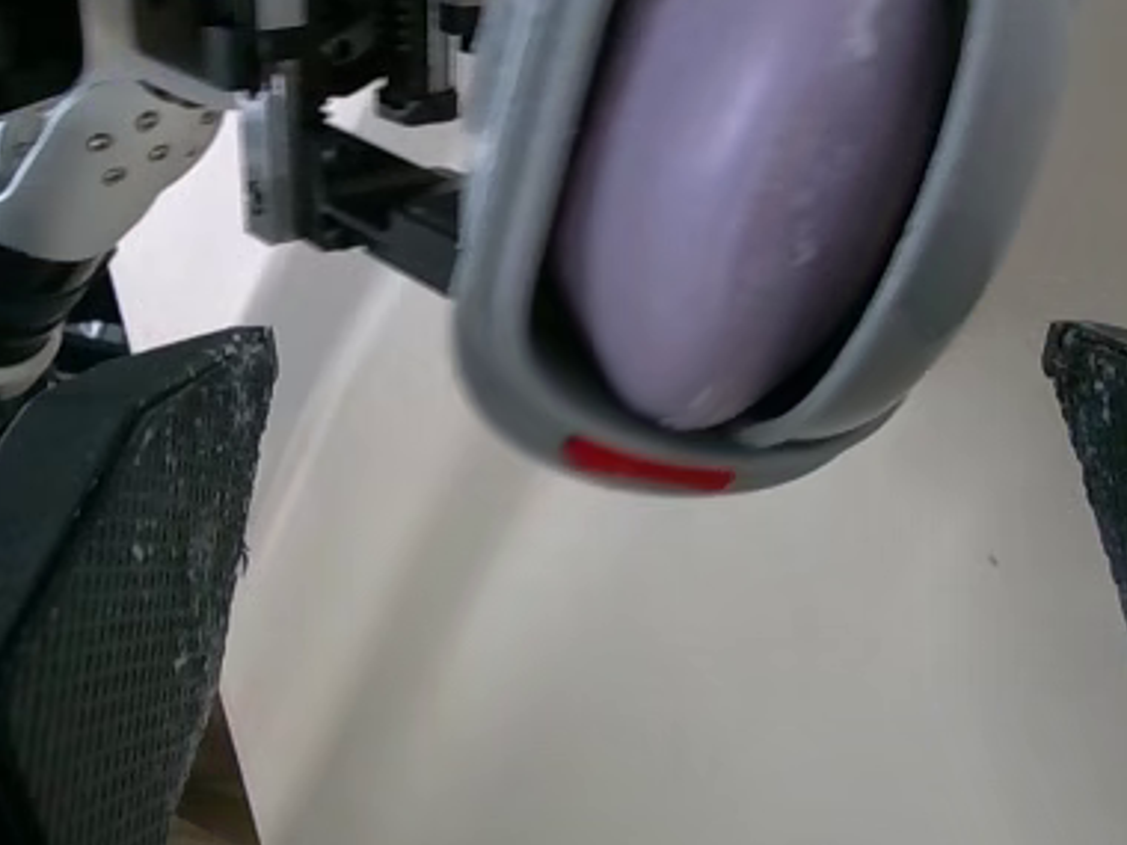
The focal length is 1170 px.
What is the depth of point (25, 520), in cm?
6.3
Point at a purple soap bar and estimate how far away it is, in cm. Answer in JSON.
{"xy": [778, 54], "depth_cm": 7.2}
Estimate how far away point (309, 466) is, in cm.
33.2
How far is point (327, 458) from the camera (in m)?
0.325
